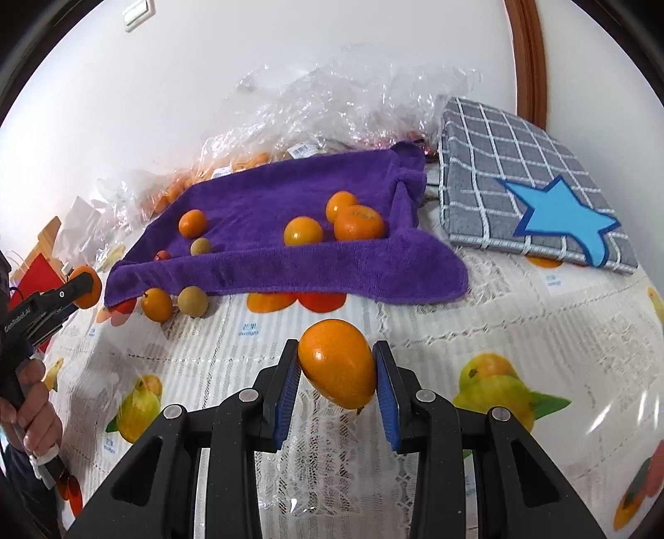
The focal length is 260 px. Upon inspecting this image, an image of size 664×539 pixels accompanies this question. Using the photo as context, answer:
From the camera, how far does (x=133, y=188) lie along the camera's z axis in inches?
13.77

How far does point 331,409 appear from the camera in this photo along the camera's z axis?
0.130 m

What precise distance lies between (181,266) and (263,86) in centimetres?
37.0

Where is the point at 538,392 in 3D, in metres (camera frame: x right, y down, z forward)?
(0.118, 0.064, 0.105)

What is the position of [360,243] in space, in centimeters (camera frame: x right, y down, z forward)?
(1.6, -2.6, 16.7)

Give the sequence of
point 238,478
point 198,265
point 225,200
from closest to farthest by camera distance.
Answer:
1. point 238,478
2. point 198,265
3. point 225,200

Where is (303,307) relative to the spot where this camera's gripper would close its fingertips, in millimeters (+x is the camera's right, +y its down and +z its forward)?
(-26, -18, 59)

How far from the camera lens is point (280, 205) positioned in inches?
11.82

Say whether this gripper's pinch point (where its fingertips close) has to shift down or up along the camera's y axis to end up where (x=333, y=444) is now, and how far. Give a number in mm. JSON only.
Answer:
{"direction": "down", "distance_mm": 48}

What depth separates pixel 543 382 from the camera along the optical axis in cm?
10.8

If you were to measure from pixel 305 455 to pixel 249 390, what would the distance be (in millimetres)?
65

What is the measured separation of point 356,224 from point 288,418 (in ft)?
0.502

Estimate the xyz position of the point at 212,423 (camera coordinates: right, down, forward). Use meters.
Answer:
(-0.040, 0.045, 0.066)

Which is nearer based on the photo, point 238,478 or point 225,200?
point 238,478

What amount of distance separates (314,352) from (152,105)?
25.43 inches

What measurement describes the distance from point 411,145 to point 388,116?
62 millimetres

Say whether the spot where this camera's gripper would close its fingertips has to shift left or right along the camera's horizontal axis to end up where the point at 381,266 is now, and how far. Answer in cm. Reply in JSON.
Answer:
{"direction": "right", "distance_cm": 2.8}

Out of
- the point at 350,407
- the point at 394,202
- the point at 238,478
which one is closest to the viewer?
the point at 238,478

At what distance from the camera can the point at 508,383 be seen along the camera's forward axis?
0.383ft

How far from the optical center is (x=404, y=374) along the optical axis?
9.1cm

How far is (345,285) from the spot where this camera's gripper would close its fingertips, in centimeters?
6.5

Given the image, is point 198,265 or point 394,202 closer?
point 198,265

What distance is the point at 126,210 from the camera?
351mm

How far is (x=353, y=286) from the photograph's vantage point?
18.1cm

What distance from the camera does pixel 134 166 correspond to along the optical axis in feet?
1.498

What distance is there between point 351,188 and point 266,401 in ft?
0.901
